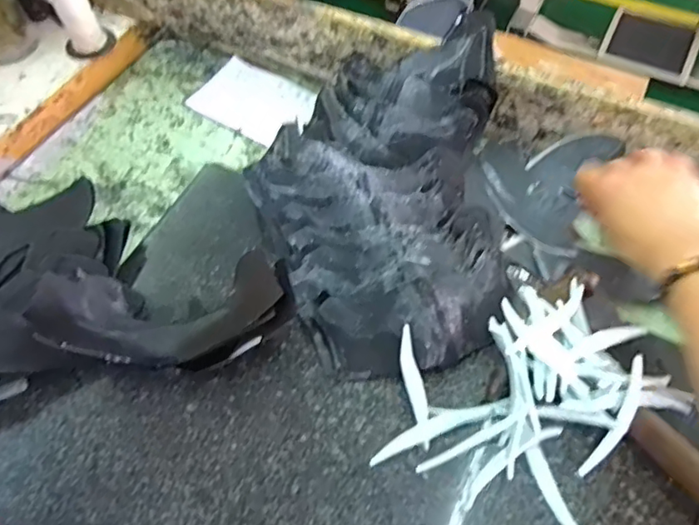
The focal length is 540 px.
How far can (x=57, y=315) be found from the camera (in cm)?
41.2

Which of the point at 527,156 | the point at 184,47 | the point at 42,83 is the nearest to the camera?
the point at 527,156

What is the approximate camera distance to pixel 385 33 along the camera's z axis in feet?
1.808

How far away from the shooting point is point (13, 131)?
0.598m

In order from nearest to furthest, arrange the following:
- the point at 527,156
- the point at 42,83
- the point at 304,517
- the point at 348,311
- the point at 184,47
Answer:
the point at 304,517
the point at 348,311
the point at 527,156
the point at 42,83
the point at 184,47

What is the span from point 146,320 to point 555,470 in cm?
34.0

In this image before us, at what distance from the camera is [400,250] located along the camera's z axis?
43.9 cm

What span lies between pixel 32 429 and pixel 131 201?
0.782ft

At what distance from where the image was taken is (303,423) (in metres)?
0.420

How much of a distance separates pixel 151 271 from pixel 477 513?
0.330 metres

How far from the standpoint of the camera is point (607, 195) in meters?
0.389

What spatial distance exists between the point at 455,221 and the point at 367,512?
243mm

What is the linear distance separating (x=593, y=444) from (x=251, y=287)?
0.919 ft

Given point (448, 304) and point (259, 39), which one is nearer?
point (448, 304)

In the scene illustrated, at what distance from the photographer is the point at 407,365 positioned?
0.416m

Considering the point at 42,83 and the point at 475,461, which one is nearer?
the point at 475,461

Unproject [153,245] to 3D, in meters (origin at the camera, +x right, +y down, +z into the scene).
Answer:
(-0.182, -0.018, 0.509)

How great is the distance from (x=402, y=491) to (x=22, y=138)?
0.548m

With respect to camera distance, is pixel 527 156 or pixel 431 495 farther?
pixel 527 156

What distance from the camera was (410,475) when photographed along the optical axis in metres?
0.398

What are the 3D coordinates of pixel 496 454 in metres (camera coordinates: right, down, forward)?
(0.105, 0.135, 0.395)

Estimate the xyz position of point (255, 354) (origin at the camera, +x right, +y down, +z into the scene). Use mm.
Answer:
(-76, 72, 448)

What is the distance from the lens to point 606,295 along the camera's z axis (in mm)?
475
